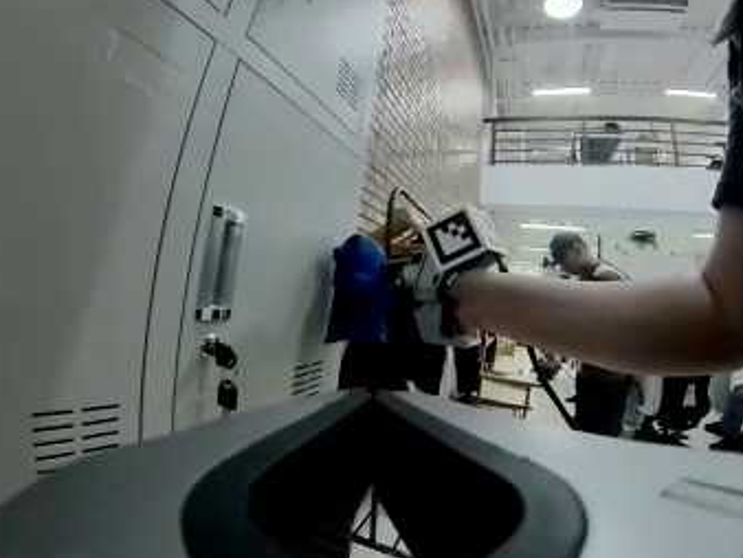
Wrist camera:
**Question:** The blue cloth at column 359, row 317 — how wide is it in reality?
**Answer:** 71 mm.

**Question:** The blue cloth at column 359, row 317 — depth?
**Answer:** 427 mm.

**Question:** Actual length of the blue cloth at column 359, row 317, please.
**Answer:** 142 mm.

